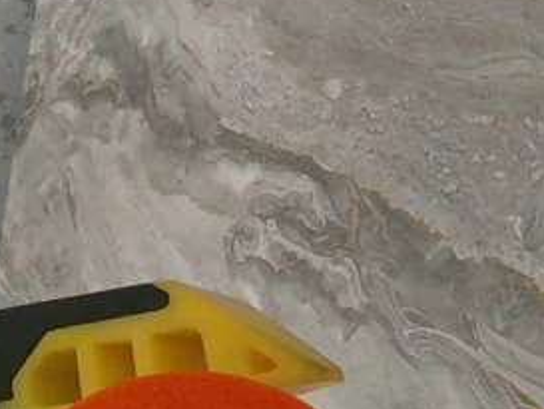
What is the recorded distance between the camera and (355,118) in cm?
36.0

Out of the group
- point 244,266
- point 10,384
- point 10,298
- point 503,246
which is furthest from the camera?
point 10,298

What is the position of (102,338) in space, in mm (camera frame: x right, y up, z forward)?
(-34, -26, 154)

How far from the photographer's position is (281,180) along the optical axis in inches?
15.57

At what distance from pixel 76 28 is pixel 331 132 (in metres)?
0.284

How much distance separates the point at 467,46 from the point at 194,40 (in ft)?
0.631

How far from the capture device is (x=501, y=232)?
301 mm

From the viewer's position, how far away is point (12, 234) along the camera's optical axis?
0.635 metres

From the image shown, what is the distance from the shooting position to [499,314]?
0.300 metres

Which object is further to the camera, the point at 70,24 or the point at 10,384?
the point at 70,24

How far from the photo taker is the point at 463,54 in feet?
1.042

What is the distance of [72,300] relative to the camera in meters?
0.157

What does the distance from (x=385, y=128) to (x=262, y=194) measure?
86 mm

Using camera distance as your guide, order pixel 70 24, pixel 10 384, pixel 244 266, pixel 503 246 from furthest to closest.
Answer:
pixel 70 24
pixel 244 266
pixel 503 246
pixel 10 384

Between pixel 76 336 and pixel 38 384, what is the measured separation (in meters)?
0.012

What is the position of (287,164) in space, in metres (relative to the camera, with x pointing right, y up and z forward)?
(0.008, 0.020, 0.392)

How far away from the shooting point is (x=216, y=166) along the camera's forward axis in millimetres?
436

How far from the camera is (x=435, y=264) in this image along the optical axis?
0.323 m

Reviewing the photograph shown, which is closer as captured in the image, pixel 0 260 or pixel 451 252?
pixel 451 252

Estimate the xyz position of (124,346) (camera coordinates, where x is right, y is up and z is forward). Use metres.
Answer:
(-0.029, -0.028, 0.155)

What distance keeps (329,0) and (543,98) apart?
127 millimetres

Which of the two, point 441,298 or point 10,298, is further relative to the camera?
point 10,298

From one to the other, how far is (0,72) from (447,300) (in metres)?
0.514
